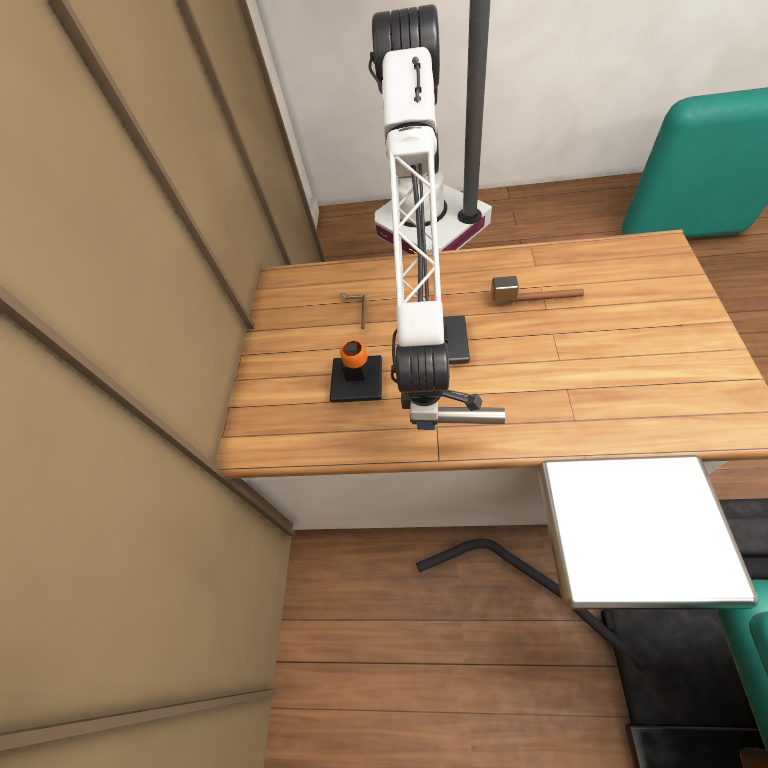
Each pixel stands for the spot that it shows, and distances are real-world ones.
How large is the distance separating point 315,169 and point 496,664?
273.4cm

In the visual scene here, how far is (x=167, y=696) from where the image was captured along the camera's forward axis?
0.868 meters

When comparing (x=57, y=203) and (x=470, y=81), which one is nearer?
(x=57, y=203)

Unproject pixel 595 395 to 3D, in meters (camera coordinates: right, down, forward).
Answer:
(0.528, 0.029, 1.078)

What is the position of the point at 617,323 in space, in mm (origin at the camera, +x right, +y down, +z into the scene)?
(641, -166, 1185)

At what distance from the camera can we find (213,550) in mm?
1076

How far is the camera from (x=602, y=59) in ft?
7.215

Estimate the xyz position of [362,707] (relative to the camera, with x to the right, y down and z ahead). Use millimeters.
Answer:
(-71, 1067, 1424)

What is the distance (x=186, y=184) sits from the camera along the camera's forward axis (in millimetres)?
1049

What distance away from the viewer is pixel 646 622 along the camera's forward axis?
1402 millimetres

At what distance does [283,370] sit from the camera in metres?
1.242

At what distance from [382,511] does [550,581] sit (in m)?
0.643

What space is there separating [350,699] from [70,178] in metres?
1.620

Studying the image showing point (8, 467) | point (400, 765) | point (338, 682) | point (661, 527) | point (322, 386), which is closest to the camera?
point (8, 467)

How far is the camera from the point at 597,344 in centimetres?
115.7

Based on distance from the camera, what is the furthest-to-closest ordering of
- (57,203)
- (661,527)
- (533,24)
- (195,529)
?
(533,24) > (195,529) > (661,527) > (57,203)

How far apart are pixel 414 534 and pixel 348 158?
2218 millimetres

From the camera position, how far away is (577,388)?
43.08 inches

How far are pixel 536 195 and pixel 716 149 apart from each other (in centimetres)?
96.6

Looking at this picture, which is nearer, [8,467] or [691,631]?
[8,467]

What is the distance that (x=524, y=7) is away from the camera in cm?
202.7

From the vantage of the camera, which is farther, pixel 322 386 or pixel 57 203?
pixel 322 386

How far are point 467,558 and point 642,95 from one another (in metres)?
2.571
